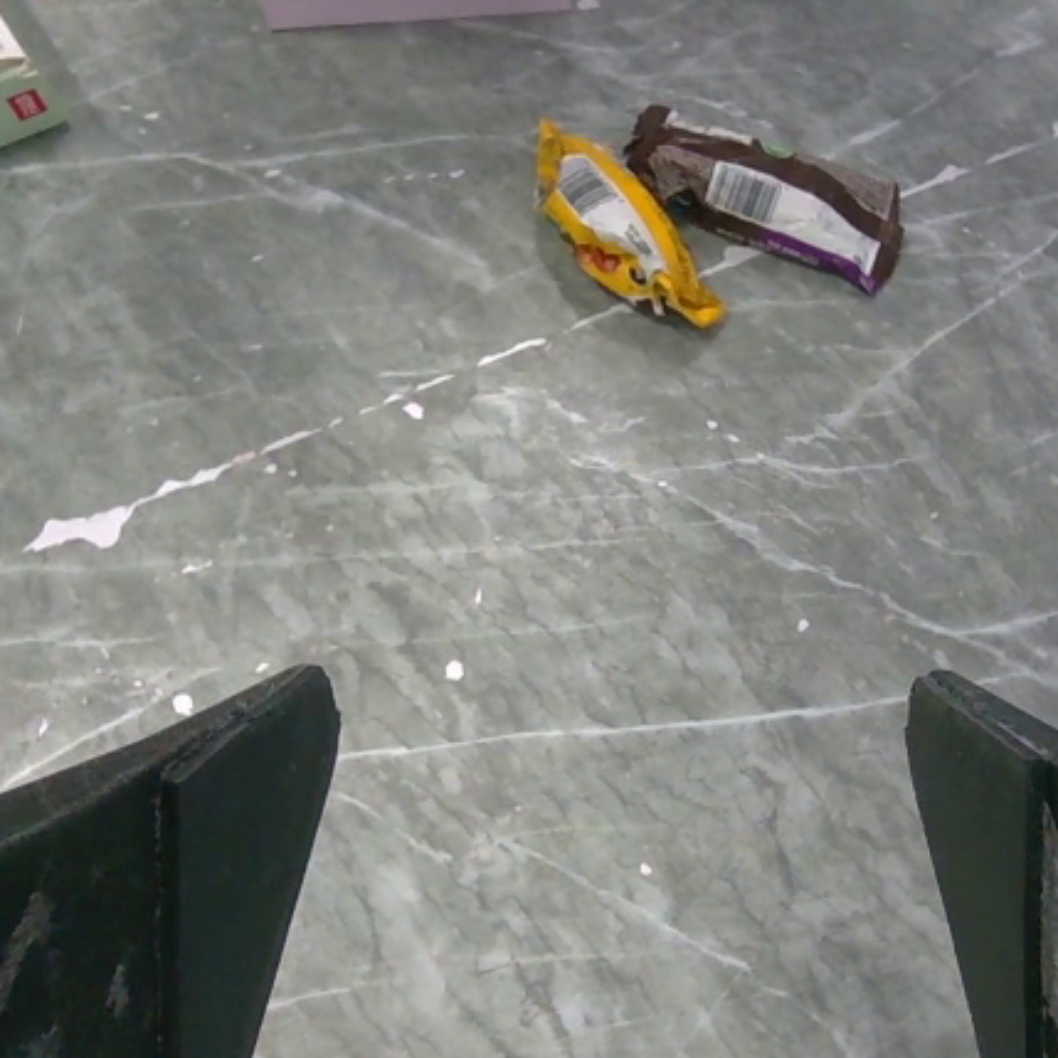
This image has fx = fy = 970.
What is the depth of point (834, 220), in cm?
42.8
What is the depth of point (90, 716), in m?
0.336
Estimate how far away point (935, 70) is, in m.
0.498
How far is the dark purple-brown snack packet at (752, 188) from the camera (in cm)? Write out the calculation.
Physical size: about 13.0 cm
Endpoints: (631, 141), (900, 245)
Apparent size = sqrt((900 - 631)^2 + (245 - 141)^2) = 288 px
Distance = focal length * physical size / apparent size = 970 * 13.0 / 288 = 43.8 cm
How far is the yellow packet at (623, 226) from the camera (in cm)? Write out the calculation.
Physical size: about 4.1 cm
Endpoints: (577, 260), (657, 203)
Apparent size = sqrt((657 - 577)^2 + (260 - 203)^2) = 98 px
Distance = focal length * physical size / apparent size = 970 * 4.1 / 98 = 40.6 cm
